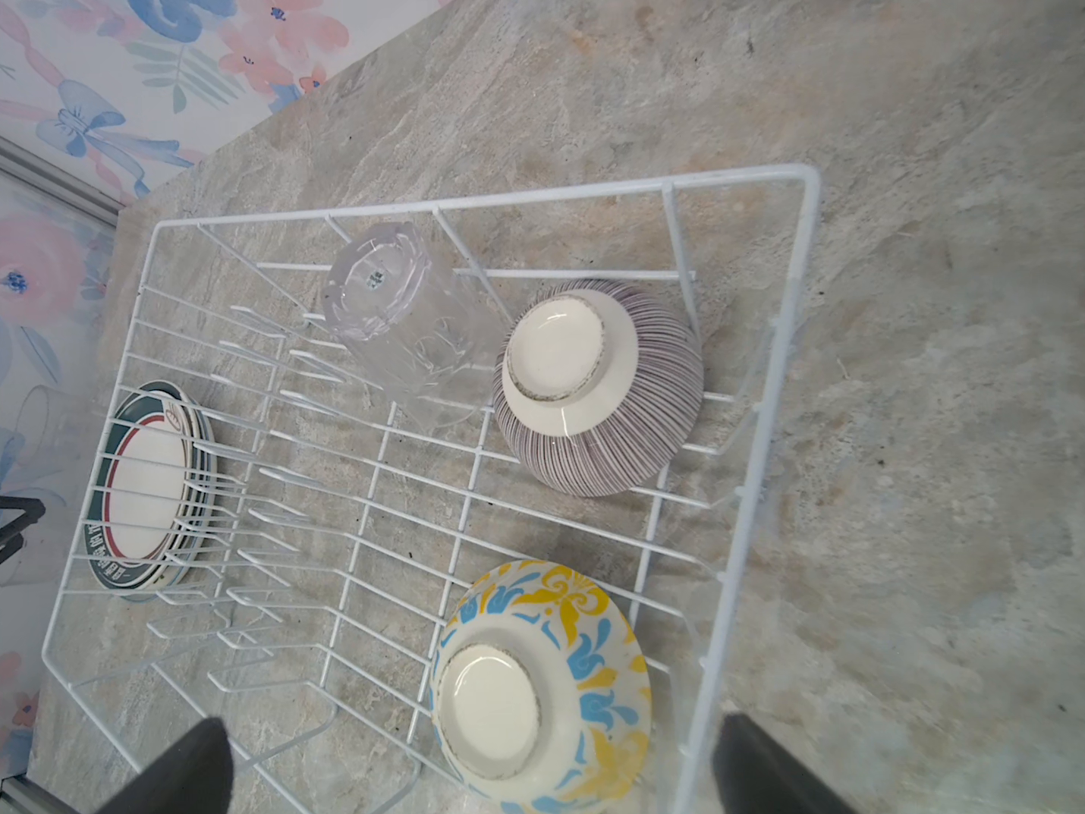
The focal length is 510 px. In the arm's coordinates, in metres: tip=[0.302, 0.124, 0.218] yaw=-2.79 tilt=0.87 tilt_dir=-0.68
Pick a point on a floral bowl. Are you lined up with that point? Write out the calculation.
Floral bowl: pixel (540, 677)
Where the gripper would land if it went straight down: (673, 647)
Offset right in the image ≈ -0.042 m
Offset up in the image ≈ -0.007 m
Image right, in the arm's axes = (cos(yaw), sin(yaw)) = (cos(-2.79), sin(-2.79)) = (-0.939, -0.344)
Image up, in the arm's axes = (-sin(yaw), cos(yaw)) = (0.344, -0.939)
Move = offset right · image right + offset up · image up = -0.042 · (-0.939, -0.344) + (-0.007) · (0.344, -0.939) = (0.037, 0.021) m
New position = tip + move = (0.302, 0.124) + (0.037, 0.021) = (0.339, 0.145) m
Length of the move = √(0.037² + 0.021²) = 0.043 m
Lined up (within 0.02 m)? 0.043 ≥ 0.02, so no
